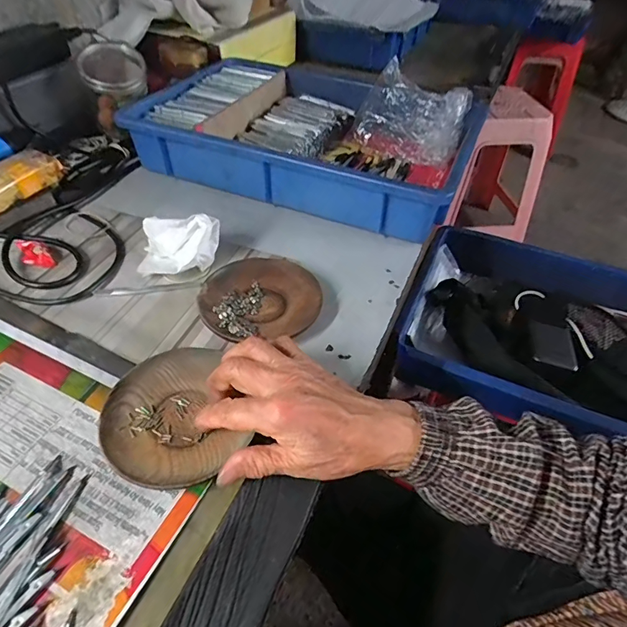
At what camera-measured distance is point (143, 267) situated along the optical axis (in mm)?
467

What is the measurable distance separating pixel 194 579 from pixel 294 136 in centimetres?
54.7

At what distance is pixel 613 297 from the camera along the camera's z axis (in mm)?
654

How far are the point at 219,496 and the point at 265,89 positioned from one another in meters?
0.59

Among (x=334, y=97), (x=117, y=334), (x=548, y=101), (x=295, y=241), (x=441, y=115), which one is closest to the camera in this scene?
(x=117, y=334)

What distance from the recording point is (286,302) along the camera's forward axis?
431 millimetres

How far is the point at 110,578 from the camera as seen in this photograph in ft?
0.86

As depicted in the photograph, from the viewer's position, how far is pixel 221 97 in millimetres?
622

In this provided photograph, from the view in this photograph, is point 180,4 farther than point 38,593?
Yes

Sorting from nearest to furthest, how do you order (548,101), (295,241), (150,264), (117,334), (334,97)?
(117,334) → (150,264) → (295,241) → (334,97) → (548,101)

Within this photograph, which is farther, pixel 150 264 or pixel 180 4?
pixel 180 4

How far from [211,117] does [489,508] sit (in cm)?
53.3

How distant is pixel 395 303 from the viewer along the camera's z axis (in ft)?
1.46

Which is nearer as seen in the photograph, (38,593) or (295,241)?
(38,593)

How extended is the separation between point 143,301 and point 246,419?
0.684 feet

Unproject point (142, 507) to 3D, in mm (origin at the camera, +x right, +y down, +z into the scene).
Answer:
(-115, 130, 293)

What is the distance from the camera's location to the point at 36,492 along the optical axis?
29.2 centimetres

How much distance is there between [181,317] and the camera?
1.342 ft

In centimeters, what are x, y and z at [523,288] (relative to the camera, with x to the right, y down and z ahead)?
(33.5, -4.0, 69.7)

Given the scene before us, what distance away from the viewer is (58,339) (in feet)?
1.28

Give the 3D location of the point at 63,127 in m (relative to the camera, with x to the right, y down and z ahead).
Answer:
(-0.357, -0.265, 0.622)

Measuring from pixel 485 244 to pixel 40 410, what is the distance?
0.62 metres

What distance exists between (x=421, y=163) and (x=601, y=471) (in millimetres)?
466
